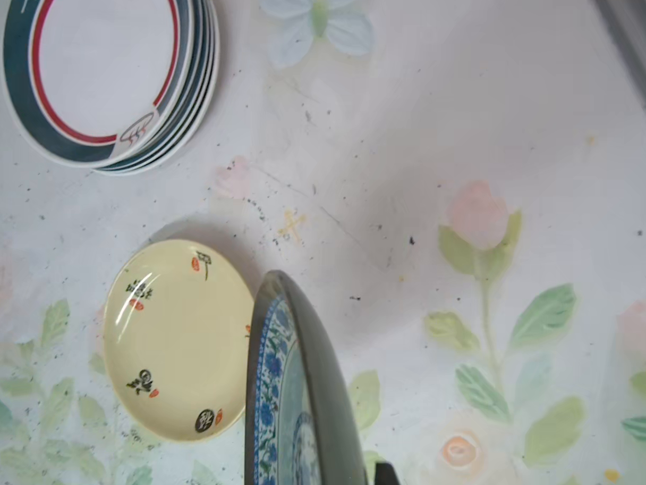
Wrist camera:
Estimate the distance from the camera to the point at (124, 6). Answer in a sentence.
The point at (124, 6) sits about 32.1 centimetres away.

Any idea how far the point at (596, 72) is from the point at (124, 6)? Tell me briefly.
Around 35.7 centimetres.

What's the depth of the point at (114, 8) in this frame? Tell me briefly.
Close to 32.5 centimetres.

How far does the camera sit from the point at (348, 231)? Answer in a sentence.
I'd say 27.8 centimetres.

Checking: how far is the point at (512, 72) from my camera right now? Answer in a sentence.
It's 25.0 centimetres away.

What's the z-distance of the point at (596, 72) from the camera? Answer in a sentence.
That's 23.3 centimetres.

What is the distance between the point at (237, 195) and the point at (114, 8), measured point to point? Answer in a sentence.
My estimate is 16.9 centimetres.

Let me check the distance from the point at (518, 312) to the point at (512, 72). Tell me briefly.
Roughly 15.9 centimetres.

